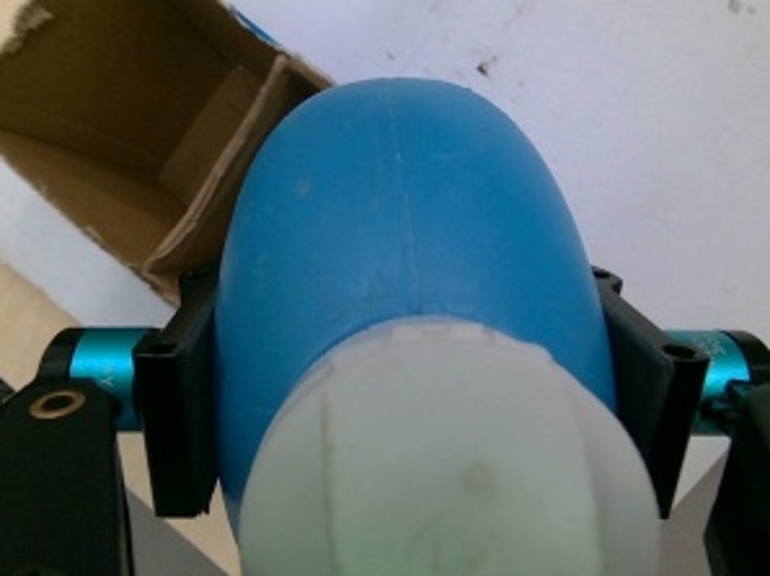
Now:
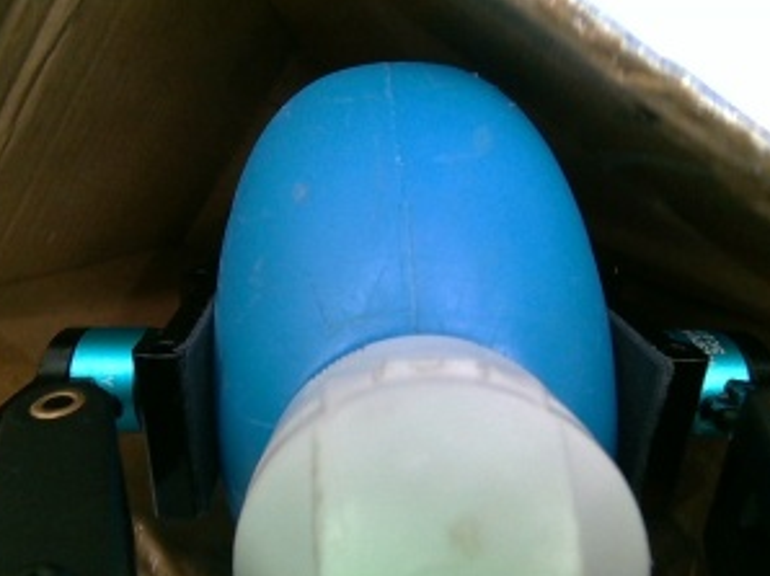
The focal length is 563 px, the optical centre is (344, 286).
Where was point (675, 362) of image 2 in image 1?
on the gripper
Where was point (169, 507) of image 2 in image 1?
on the gripper
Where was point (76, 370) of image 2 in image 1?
on the gripper
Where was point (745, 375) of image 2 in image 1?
on the gripper
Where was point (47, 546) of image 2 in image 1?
on the gripper
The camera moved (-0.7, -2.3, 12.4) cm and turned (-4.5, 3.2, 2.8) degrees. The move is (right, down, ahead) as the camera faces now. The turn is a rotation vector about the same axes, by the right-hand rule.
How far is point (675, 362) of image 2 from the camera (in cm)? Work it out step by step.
Same point in image 1: it moves with the camera, so can't triangulate
Depth by eye: about 7.7 cm
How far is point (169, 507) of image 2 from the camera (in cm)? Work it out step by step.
Same point in image 1: it moves with the camera, so can't triangulate
Depth by eye: about 8.5 cm
